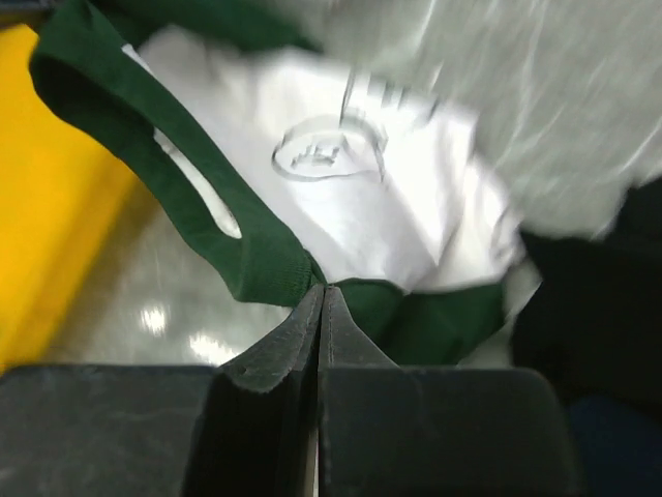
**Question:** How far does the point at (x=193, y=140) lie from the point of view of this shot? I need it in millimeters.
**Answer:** roughly 227 millimeters

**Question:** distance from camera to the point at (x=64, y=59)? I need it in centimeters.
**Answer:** roughly 20.7 centimeters

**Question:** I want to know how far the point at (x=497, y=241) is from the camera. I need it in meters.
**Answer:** roughly 0.318 meters

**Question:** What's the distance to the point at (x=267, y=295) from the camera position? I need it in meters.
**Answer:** roughly 0.208 meters

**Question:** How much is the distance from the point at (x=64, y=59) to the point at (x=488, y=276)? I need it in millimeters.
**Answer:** roughly 291 millimeters

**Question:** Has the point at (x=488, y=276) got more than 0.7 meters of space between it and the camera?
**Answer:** no

